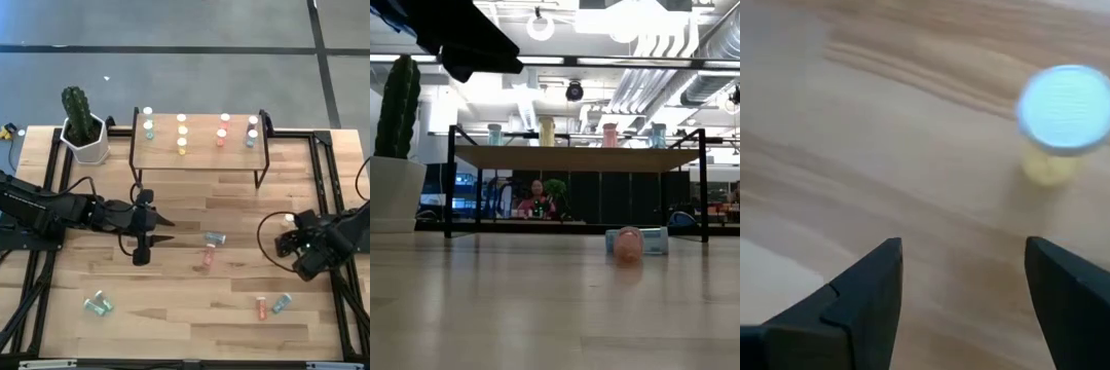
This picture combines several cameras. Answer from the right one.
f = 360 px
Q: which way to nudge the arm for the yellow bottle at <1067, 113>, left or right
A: Right.
